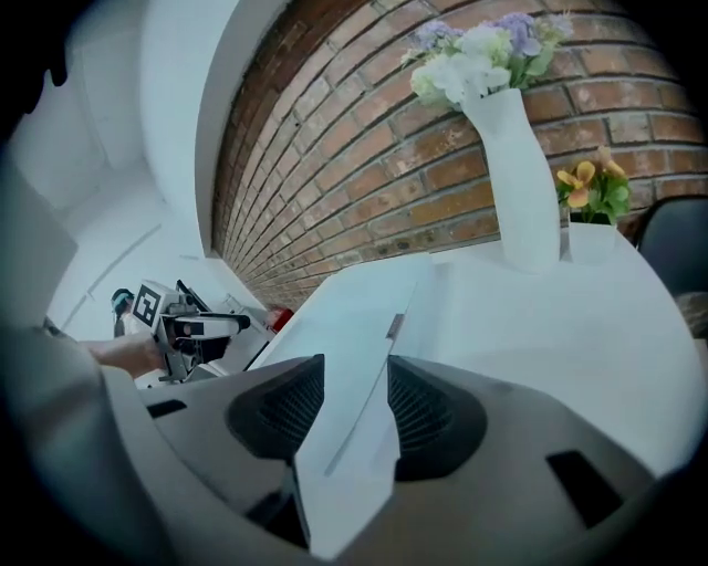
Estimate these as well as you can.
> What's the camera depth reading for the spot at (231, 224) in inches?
approximately 36.5 inches
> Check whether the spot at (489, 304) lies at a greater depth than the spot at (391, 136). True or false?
false
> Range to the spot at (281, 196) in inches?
approximately 20.8 inches
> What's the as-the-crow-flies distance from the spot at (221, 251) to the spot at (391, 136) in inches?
approximately 78.4 inches
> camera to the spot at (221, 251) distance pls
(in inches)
approximately 60.7 inches
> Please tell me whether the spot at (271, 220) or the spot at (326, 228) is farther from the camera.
the spot at (271, 220)
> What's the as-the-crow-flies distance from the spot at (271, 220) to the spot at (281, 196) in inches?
approximately 6.4 inches
